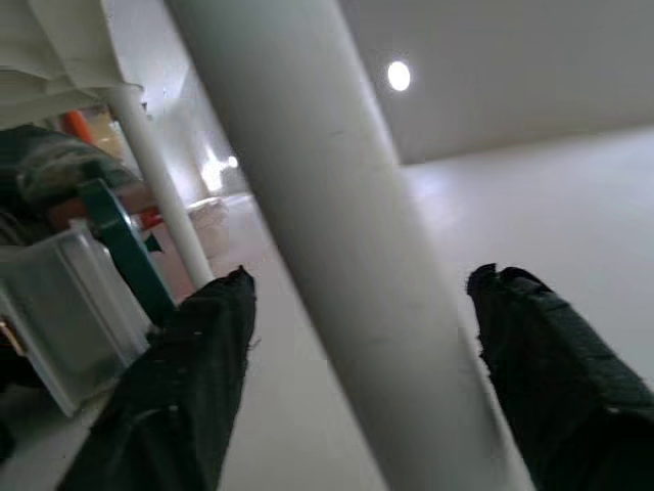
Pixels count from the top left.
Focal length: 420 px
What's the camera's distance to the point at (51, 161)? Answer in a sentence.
Seen from the camera, the point at (51, 161) lies at a depth of 98.5 centimetres.
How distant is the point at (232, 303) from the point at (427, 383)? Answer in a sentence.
The Euclidean distance from the point at (427, 383) to the point at (232, 303) measures 4.2 centimetres.
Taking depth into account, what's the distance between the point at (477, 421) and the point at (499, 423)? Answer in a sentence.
The distance of the point at (477, 421) from the point at (499, 423) is about 0.5 centimetres.
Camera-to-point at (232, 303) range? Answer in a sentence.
Along the camera's viewing axis, the point at (232, 303) is 8.0 centimetres out.
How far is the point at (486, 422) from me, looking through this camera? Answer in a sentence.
The estimated depth of the point at (486, 422) from the camera is 8.4 centimetres.
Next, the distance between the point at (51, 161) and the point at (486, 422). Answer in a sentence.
Between the point at (51, 161) and the point at (486, 422), the distance is 115.6 centimetres.
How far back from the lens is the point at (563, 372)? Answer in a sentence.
The distance from the camera to the point at (563, 372) is 6.7 centimetres.
